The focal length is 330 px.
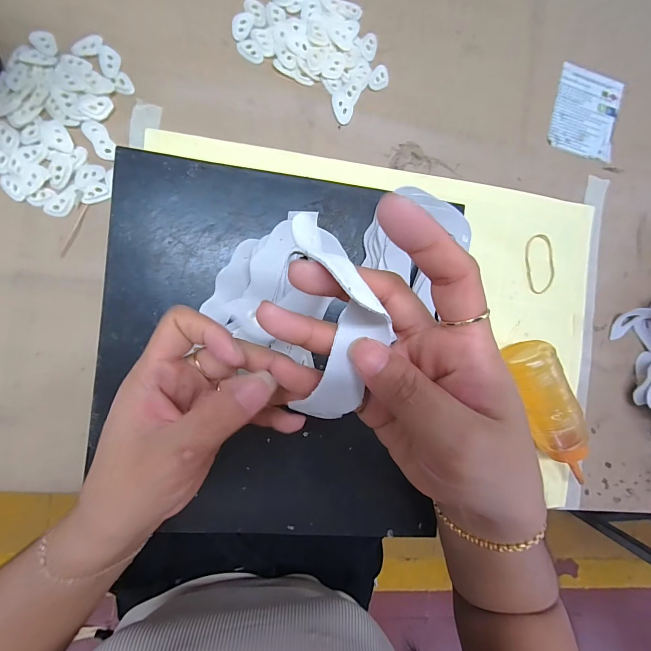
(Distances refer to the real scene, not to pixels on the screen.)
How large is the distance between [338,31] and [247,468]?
396 millimetres

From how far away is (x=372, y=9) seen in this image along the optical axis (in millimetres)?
311

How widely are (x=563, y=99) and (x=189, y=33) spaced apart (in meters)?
0.37

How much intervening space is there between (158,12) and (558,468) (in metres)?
0.57

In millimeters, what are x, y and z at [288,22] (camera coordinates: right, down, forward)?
(-34, -276, 301)

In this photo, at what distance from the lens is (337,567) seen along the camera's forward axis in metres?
0.35

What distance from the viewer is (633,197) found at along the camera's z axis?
0.35 m

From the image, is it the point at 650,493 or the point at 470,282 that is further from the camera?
the point at 650,493

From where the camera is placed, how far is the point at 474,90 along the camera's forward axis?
0.33 meters

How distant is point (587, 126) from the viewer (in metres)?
0.34

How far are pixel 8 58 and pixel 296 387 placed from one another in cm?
36.9

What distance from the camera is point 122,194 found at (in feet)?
0.86

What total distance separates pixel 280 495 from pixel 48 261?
279mm

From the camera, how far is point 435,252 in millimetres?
125

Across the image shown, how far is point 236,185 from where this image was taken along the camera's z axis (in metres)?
0.28

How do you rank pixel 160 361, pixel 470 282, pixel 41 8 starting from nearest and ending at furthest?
pixel 470 282, pixel 160 361, pixel 41 8

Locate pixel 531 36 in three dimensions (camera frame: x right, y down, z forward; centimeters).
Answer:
(20.9, -29.3, 33.4)

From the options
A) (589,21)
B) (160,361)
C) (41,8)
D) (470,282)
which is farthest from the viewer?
(589,21)

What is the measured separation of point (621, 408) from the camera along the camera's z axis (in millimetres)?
348

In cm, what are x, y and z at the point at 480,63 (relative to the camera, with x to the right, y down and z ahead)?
(15.5, -26.0, 32.9)

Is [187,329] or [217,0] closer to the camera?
[187,329]

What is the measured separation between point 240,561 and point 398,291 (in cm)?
32.5

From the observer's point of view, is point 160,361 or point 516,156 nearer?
point 160,361
